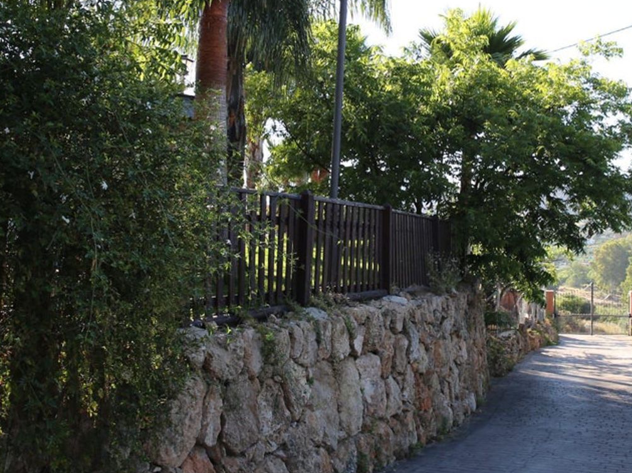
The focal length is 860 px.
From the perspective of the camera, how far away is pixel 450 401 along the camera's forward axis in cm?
1240

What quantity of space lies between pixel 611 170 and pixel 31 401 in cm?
1275

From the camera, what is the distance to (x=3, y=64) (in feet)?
15.3

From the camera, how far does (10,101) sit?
455 centimetres

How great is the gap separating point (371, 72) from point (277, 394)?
9810mm

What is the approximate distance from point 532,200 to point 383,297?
5.94 metres

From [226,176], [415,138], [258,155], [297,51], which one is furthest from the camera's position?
[258,155]

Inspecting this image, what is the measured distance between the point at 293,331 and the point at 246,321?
1.99 feet

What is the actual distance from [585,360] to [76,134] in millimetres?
21923

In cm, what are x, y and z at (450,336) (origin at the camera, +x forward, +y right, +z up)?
(1306, 208, -154)

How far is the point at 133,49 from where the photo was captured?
6008mm

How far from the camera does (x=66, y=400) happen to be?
5.11 m

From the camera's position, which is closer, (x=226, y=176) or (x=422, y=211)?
(x=226, y=176)

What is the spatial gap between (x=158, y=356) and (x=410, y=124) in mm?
10609

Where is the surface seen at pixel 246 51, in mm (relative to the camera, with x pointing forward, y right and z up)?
(12953, -1037, 2801)

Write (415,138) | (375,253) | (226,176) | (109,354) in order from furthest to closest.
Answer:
(415,138)
(375,253)
(226,176)
(109,354)

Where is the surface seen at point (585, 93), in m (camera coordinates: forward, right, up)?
(16.07, 5.22, 2.78)

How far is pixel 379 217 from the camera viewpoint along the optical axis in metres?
11.2

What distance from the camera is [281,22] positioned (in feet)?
40.7

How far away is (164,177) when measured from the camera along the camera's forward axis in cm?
511

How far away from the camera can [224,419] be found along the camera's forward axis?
6535 mm

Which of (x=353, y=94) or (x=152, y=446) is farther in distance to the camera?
(x=353, y=94)

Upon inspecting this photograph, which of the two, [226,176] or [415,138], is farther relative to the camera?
[415,138]
